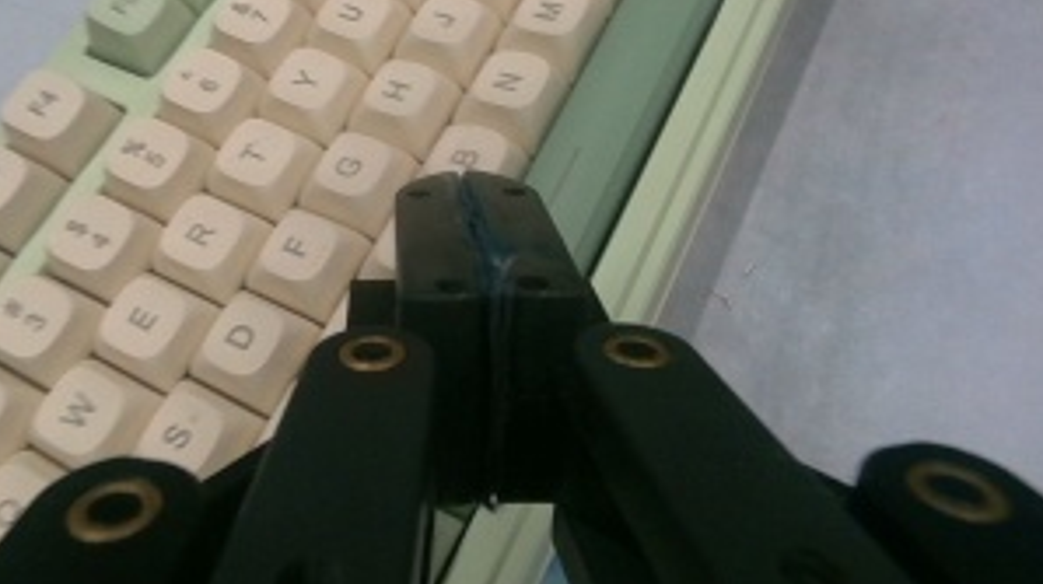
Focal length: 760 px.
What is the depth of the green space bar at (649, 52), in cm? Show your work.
Real span ≈ 1.8 cm
Edge pixels: (607, 31), (688, 72)
Span in pixels = √((688 - 607)² + (72 - 31)²) = 91 px
Depth = focal length × real span / span in pixels = 760 × 1.8 / 91 = 15.0 cm
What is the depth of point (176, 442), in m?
0.12
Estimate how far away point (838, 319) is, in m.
0.14
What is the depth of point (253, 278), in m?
0.14
